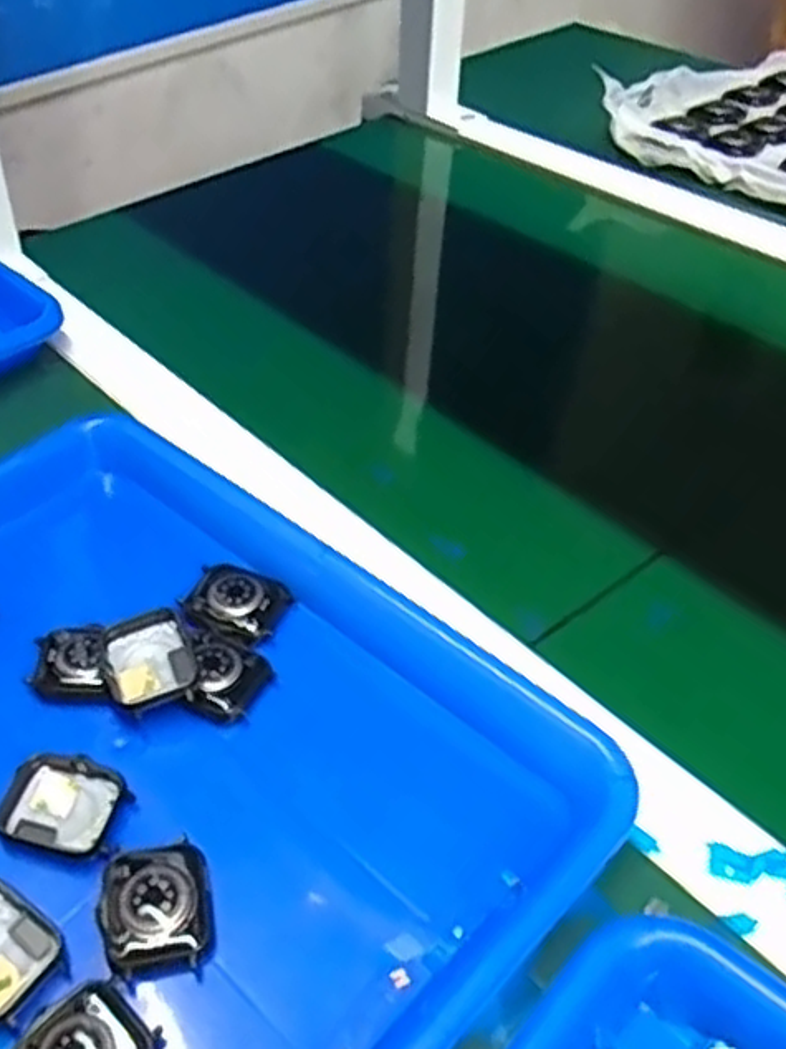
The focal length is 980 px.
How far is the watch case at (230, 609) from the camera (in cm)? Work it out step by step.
Endpoints: (193, 587), (280, 621)
Physical span ≈ 4.3 cm
Span in pixels = √((280 − 193)² + (621 − 587)²) = 93 px
Depth = focal length × physical span ÷ span in pixels = 980 × 4.3 ÷ 93 = 45.3 cm
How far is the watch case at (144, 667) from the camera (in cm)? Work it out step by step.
Endpoints: (104, 679), (193, 648)
Physical span ≈ 4.0 cm
Span in pixels = √((193 − 104)² + (679 − 648)²) = 94 px
Depth = focal length × physical span ÷ span in pixels = 980 × 4.0 ÷ 94 = 41.7 cm
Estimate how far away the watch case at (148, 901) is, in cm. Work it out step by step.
Endpoints: (154, 847), (154, 973)
Physical span ≈ 4.4 cm
Span in pixels = 973 − 847 = 126 px
Depth = focal length × physical span ÷ span in pixels = 980 × 4.4 ÷ 126 = 34.2 cm
